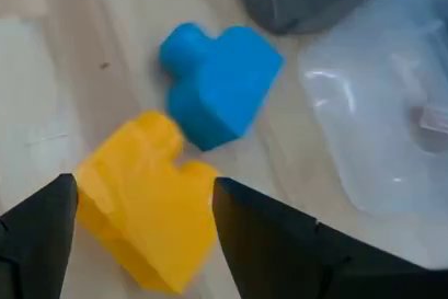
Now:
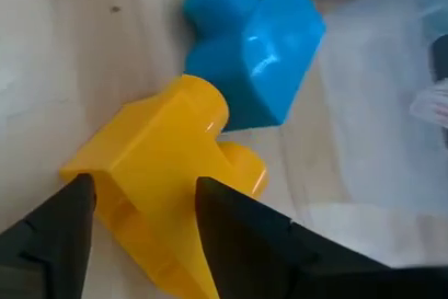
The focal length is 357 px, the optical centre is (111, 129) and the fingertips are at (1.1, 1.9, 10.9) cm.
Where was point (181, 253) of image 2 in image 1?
[145, 250]
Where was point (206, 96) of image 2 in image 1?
[160, 127]
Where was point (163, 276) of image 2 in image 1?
[141, 275]
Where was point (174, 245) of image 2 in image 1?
[140, 245]
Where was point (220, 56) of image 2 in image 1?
[187, 92]
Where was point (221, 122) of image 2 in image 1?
[177, 146]
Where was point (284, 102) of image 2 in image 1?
[242, 121]
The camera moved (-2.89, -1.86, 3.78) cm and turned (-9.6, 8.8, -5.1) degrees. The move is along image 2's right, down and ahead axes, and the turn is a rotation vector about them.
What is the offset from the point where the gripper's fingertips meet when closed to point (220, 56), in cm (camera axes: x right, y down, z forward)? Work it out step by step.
Same point in image 1: (187, 92)
Lens distortion: small
Corrected for the turn = (187, 92) rotated by (9.6, -8.8, 5.1) degrees = (138, 36)
Shift in x = 138 - 220 = -82 px
Pixels from centre = 138 - 111 = 27 px
Depth = (focal length * move right - pixels from centre * move ahead) / shift = (357 * (-2.89) - 27 * 3.78) / (-82) = (-1031.73 - 102.06) / (-82) = -1133.79 / (-82) = 13.8 cm
Right of the camera = (x - centre x) * depth / focal length = (220 - 111) * 13.8 / 357 = 4.2 cm
Down from the camera = (y - centre y) * depth / focal length = (56 - 129) * 13.8 / 357 = -2.8 cm
Offset = (right, down, depth) - fingertips = (4.2, -2.8, 13.8) - (1.1, 1.9, 10.9) = (3.1, -4.7, 2.9) cm
Between the fingers? no
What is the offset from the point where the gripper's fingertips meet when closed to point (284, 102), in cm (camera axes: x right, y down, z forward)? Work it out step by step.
Same point in image 1: (242, 121)
Lens distortion: small
Corrected for the turn = (242, 121) rotated by (9.6, -8.8, 5.1) degrees = (187, 71)
Shift in x = 187 - 284 = -97 px
Pixels from centre = 187 - 111 = 76 px
Depth = (focal length * move right - pixels from centre * move ahead) / shift = (357 * (-2.89) - 76 * 3.78) / (-97) = (-1031.73 - 287.28) / (-97) = -1319.01 / (-97) = 13.6 cm
Right of the camera = (x - centre x) * depth / focal length = (284 - 111) * 13.6 / 357 = 6.6 cm
Down from the camera = (y - centre y) * depth / focal length = (102 - 129) * 13.6 / 357 = -1.0 cm
Offset = (right, down, depth) - fingertips = (6.6, -1.0, 13.6) - (1.1, 1.9, 10.9) = (5.5, -2.9, 2.7) cm
Between the fingers? no
